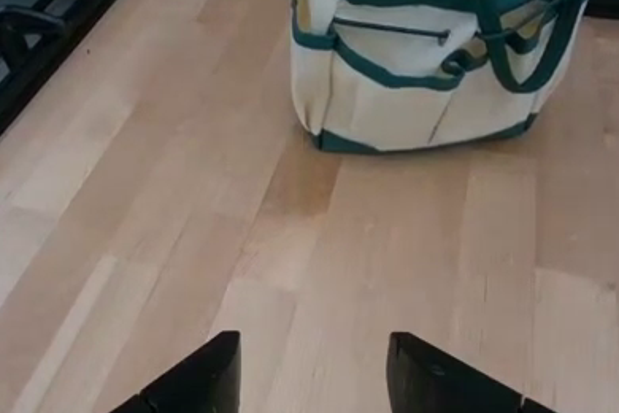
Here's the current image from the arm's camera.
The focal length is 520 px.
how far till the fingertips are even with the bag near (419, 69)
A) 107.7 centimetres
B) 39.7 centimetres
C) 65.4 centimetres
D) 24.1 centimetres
D) 24.1 centimetres
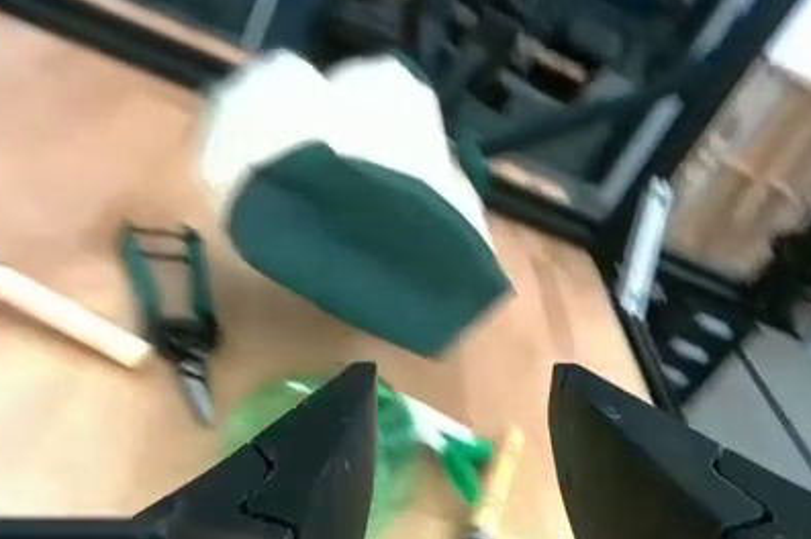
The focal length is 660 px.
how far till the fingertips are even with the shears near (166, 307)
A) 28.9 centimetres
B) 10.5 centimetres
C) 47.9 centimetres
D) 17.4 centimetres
A) 28.9 centimetres
